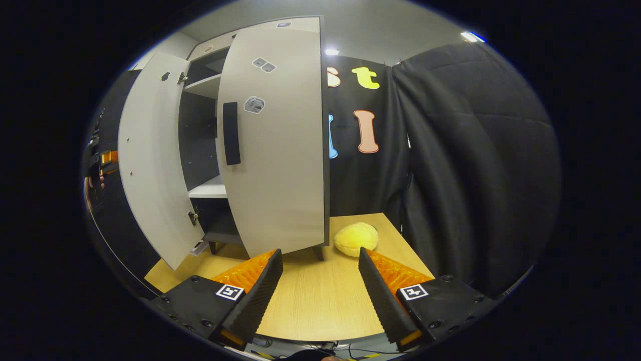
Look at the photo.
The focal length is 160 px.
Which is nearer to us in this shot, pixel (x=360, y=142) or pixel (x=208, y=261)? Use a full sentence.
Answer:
Checking pixel (x=360, y=142) against pixel (x=208, y=261), the one with less depth is pixel (x=208, y=261).
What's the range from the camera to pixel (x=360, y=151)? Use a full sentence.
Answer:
The camera's distance to pixel (x=360, y=151) comes out to 94.8 centimeters.
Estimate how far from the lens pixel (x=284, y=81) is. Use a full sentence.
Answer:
By my estimate, pixel (x=284, y=81) is 29.2 centimeters from the camera.
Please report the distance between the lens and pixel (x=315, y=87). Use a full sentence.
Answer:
The camera's distance to pixel (x=315, y=87) comes out to 33.0 centimeters.
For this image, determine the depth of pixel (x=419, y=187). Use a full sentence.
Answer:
Pixel (x=419, y=187) lies at roughly 90.8 centimeters from the camera.
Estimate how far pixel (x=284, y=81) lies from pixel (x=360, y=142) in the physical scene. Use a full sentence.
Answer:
distance from pixel (x=360, y=142) to pixel (x=284, y=81) is roughly 72.4 centimeters
